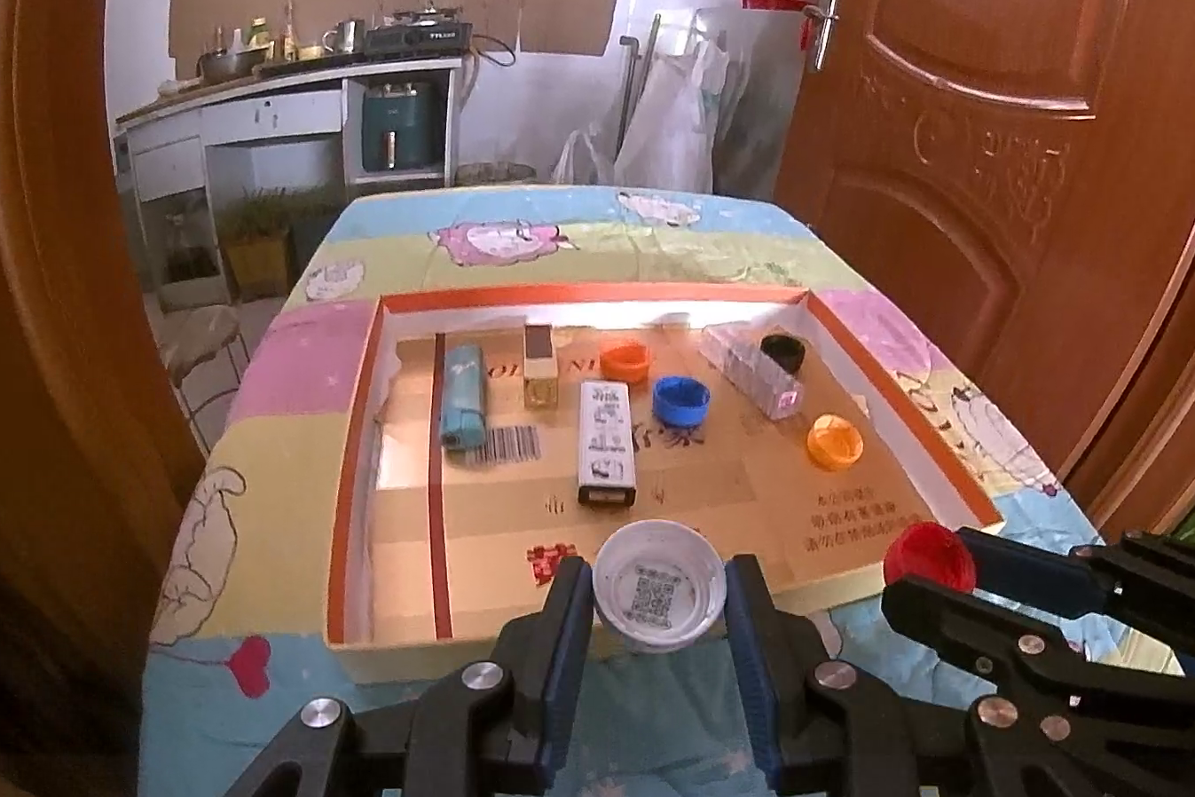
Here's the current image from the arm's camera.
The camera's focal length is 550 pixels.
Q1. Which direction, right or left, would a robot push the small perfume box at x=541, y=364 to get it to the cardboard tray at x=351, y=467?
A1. Left

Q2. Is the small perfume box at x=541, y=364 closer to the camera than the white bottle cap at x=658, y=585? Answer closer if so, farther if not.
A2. Farther

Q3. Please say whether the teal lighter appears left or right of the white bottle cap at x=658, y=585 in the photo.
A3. Left

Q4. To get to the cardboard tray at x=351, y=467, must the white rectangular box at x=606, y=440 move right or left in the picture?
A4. Left

